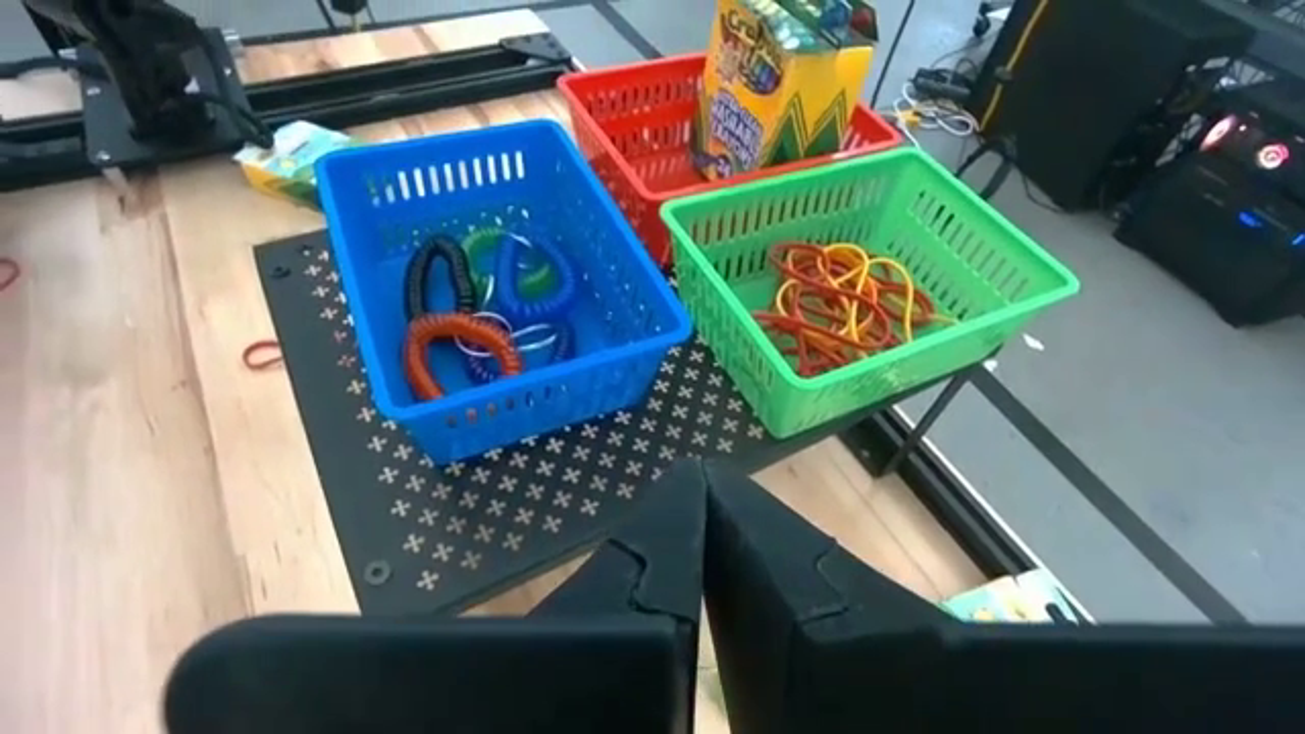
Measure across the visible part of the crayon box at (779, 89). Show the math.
Real span ≈ 8.6 cm
Edges: (700, 89), (861, 89)
Apparent span = 861 - 700 = 161 px
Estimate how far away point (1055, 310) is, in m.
1.82
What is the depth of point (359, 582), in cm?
23.1
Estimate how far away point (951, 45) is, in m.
2.85
